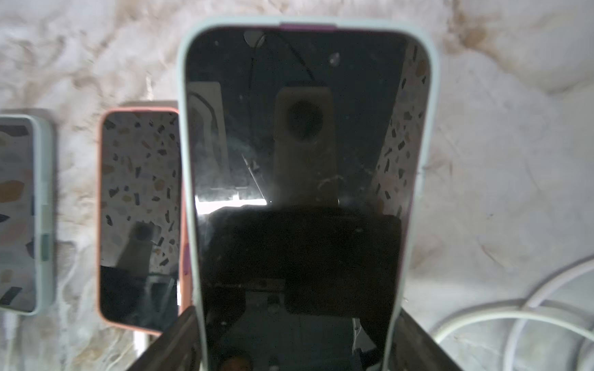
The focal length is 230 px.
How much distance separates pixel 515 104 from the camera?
0.425 ft

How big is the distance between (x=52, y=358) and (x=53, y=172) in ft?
0.483

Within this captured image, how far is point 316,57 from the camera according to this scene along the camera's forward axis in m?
0.064

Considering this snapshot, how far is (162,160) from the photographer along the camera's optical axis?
0.529 ft

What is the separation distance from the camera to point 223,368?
8.4cm

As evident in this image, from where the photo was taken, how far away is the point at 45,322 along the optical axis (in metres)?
0.193

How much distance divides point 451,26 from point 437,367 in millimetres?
160

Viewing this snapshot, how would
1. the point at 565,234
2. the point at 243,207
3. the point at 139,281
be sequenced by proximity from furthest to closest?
the point at 139,281 > the point at 565,234 > the point at 243,207

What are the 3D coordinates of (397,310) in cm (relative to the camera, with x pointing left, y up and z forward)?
(-3.5, -4.0, 8.0)

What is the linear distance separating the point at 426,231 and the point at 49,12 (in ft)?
1.069

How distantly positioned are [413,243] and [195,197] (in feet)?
0.408

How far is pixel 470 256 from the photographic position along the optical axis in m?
0.133

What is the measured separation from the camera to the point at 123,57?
6.91 inches

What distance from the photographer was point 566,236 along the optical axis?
0.414 ft

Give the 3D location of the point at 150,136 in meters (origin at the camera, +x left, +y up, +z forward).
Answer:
(0.104, 0.033, 0.162)

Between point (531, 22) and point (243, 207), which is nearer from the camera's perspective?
point (243, 207)

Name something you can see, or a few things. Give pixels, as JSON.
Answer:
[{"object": "phone", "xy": [292, 125]}]

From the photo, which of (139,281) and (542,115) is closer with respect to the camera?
(542,115)
